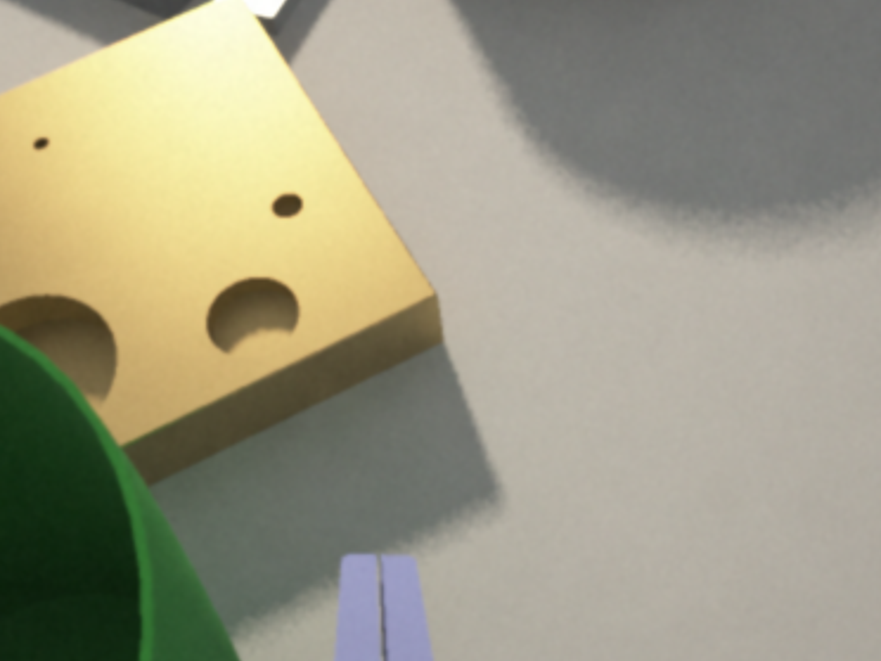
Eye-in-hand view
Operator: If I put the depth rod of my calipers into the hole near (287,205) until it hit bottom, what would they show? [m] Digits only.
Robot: 0.004
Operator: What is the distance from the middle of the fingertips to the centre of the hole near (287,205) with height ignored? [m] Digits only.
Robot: 0.098
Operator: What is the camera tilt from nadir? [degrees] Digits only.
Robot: 32
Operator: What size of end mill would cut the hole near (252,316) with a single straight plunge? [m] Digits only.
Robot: 0.020
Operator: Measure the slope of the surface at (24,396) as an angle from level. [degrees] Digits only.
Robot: 87
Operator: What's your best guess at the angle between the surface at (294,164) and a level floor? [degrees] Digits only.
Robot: 0
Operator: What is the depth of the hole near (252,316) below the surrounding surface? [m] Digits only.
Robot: 0.005
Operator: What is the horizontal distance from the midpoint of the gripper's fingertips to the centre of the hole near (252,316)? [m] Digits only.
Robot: 0.072
